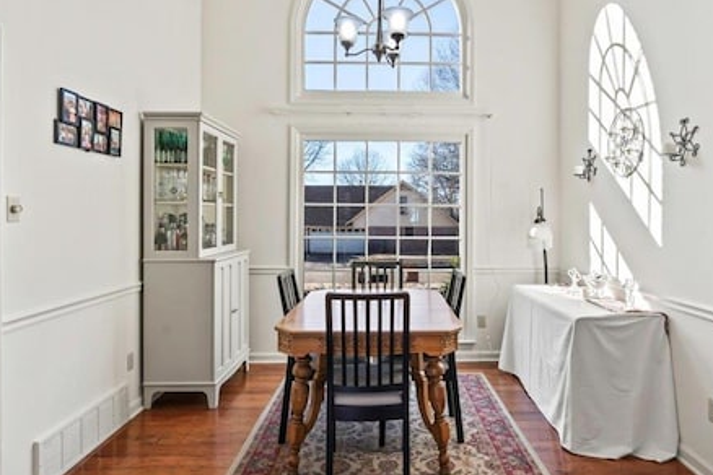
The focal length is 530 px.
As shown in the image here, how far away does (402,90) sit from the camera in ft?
16.3

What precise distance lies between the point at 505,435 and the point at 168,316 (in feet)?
8.08

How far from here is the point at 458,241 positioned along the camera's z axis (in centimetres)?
498

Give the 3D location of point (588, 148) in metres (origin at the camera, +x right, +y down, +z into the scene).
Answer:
(1.88, -0.72, 4.15)

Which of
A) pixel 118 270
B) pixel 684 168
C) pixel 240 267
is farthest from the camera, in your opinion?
pixel 240 267

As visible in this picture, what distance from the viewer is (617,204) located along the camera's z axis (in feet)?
11.9

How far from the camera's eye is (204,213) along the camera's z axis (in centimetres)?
411

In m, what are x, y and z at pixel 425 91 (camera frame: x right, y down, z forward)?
(0.66, -1.37, 4.93)

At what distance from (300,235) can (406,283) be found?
1086 mm

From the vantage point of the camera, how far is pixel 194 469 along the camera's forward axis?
302cm

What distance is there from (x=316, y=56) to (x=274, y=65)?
0.41 meters

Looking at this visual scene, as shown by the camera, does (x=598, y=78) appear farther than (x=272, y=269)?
No

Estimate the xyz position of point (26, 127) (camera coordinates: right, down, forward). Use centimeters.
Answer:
(-161, -55, 275)

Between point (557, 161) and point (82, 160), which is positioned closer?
point (82, 160)

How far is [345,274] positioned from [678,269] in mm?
2921

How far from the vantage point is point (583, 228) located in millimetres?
4265

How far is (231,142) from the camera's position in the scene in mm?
4663

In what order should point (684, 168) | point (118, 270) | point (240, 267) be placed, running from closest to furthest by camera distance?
point (684, 168) → point (118, 270) → point (240, 267)

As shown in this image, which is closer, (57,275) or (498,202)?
(57,275)

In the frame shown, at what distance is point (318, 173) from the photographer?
504 centimetres

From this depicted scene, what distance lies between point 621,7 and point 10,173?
150 inches

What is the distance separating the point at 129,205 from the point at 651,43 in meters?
3.63

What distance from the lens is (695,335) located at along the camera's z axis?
2.75 m
